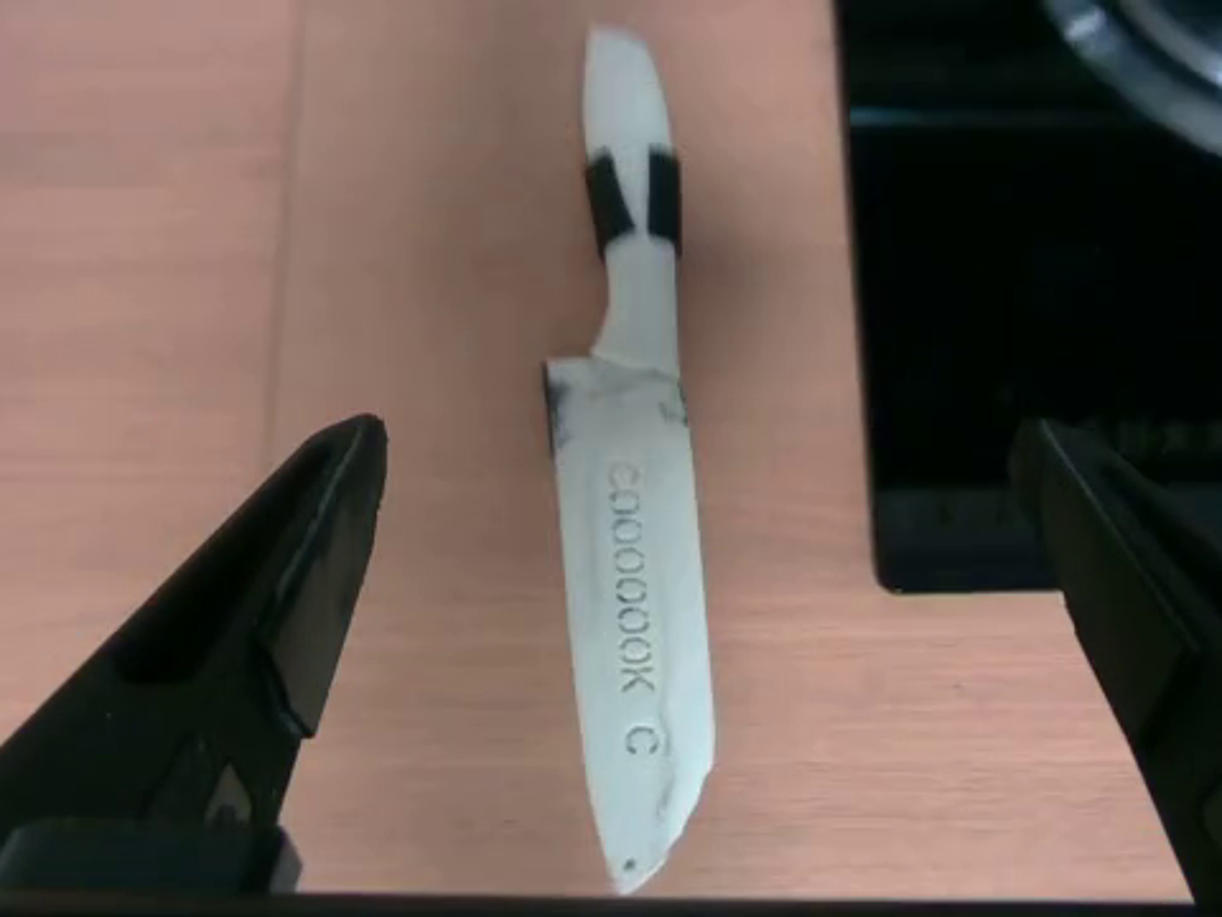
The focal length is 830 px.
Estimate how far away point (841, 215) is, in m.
0.30
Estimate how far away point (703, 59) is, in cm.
31.2
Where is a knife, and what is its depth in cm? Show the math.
Pixel: (622, 434)
Endpoints: (556, 464), (690, 455)
Span in pixels = sqrt((690 - 556)^2 + (464 - 455)^2) = 134 px
Real span: about 4.3 cm
Depth = focal length * real span / span in pixels = 830 * 4.3 / 134 = 26.6 cm
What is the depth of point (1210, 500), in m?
0.27
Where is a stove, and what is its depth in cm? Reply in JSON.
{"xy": [1118, 284], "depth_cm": 29.0}
